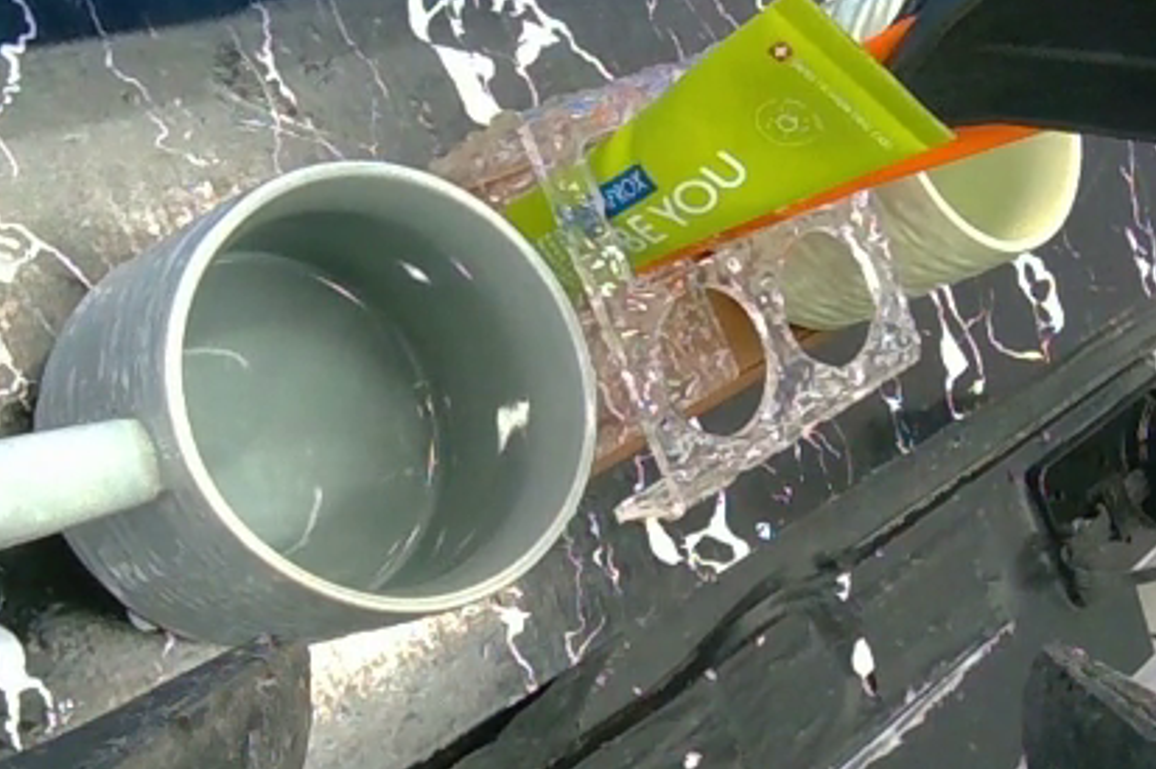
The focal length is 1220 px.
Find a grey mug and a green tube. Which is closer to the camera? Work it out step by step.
Grey mug: pixel (303, 457), depth ≈ 30.6 cm
Green tube: pixel (787, 116), depth ≈ 24.3 cm
Comparison: 24.3 < 30.6
Closer: green tube
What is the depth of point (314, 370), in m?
0.31
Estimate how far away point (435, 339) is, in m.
0.30
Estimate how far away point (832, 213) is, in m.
0.32
